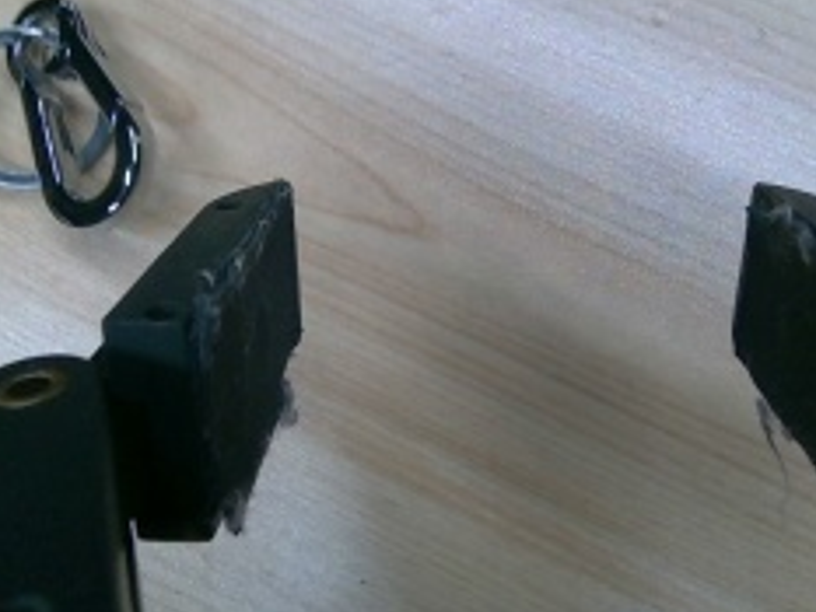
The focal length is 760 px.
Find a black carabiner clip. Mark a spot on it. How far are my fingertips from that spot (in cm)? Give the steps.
Where the fingertips would meet: at (517, 268), depth: about 11.2 cm
Black carabiner clip: at (75, 61), depth: about 13.7 cm
Ahead = object depth - fingertip depth = 13.7 - 11.2 = 2.5 cm
Right of the fingertips: about -7.8 cm
Down from the fingertips: about -3.6 cm
Total distance = sqrt(ahead^2 + right^2 + down^2) = sqrt(2.5^2 + (-7.8)^2 + (-3.6)^2) = 8.9 cm
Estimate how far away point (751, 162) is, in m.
0.141
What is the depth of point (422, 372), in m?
0.134
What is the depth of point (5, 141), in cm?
14.4
